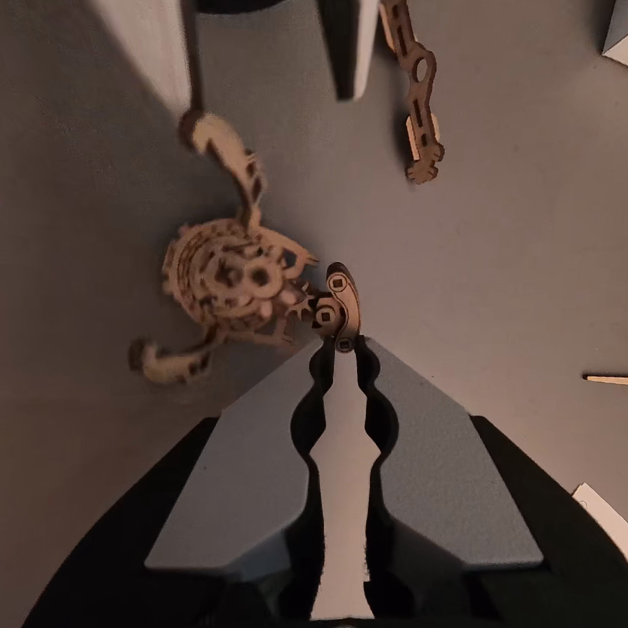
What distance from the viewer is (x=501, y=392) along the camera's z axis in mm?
186

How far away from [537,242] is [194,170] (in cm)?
15.6

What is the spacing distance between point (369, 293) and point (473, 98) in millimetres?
98

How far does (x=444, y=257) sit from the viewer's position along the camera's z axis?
18.5 cm

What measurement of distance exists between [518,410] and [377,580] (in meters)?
0.109

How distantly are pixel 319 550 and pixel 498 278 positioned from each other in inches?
5.99

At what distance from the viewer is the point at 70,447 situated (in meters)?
0.164

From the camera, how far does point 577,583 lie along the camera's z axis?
52 millimetres

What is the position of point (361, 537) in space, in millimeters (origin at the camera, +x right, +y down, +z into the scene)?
(23, 107, 176)

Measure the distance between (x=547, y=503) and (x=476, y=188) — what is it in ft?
0.510

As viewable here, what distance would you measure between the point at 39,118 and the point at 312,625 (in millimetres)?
189

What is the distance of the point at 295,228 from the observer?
178 mm

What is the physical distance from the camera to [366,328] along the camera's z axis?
0.590 feet

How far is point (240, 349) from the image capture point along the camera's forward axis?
0.173 m

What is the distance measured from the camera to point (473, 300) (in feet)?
0.610

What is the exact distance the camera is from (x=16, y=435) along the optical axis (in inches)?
6.37

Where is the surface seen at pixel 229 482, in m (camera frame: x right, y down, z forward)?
(-0.016, 0.033, 0.076)

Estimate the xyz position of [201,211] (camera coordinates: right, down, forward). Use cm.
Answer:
(-4.3, -3.9, 17.4)
